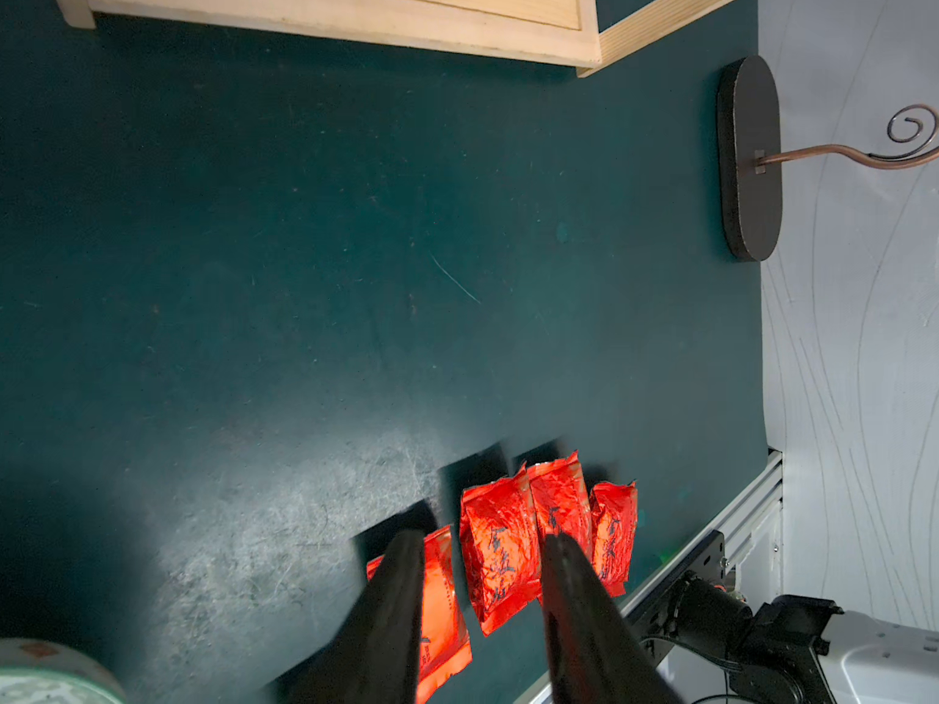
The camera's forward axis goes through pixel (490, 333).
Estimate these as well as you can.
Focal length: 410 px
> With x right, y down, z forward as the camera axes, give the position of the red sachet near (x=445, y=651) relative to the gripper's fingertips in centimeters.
(-2.5, 13.7, 15.7)
